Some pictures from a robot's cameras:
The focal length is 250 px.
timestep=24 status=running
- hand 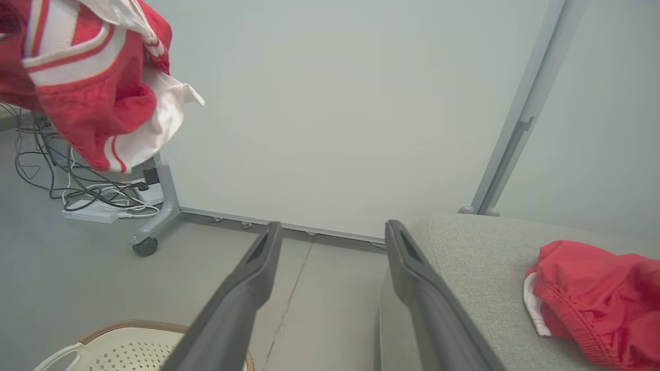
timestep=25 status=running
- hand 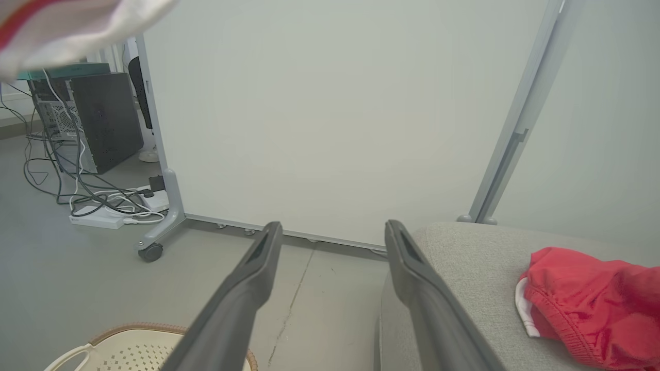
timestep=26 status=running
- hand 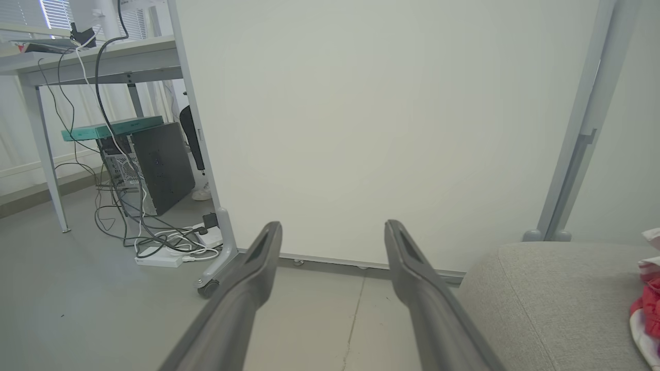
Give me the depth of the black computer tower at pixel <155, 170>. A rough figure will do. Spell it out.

One thousand four hundred one millimetres

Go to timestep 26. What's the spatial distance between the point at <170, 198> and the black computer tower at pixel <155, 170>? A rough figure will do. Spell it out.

Two hundred five millimetres

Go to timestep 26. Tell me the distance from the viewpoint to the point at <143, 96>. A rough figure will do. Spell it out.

Two thousand four hundred seven millimetres

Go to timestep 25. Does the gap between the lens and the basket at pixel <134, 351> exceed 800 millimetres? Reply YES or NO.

NO

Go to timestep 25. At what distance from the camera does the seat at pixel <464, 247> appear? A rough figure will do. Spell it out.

Four hundred two millimetres

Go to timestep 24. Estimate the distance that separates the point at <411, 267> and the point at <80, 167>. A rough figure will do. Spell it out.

One thousand six hundred seventy-five millimetres

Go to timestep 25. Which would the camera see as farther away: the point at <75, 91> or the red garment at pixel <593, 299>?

The point at <75, 91>

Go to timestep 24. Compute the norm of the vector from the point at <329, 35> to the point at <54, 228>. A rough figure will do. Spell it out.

One thousand eighty millimetres

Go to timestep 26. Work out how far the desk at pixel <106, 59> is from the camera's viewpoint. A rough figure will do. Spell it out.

Eight hundred thirty-nine millimetres

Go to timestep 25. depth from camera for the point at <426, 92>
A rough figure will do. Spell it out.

Six hundred fifteen millimetres

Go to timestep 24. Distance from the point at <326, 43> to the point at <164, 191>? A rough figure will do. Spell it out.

Six hundred seventy-seven millimetres

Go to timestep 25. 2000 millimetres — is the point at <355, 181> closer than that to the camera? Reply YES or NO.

YES

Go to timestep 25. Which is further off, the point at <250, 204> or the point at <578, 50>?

The point at <250, 204>

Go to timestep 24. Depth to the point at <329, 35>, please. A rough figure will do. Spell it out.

Five hundred sixty-eight millimetres

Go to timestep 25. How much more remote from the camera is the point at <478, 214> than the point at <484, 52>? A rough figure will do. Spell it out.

One hundred eighty-eight millimetres

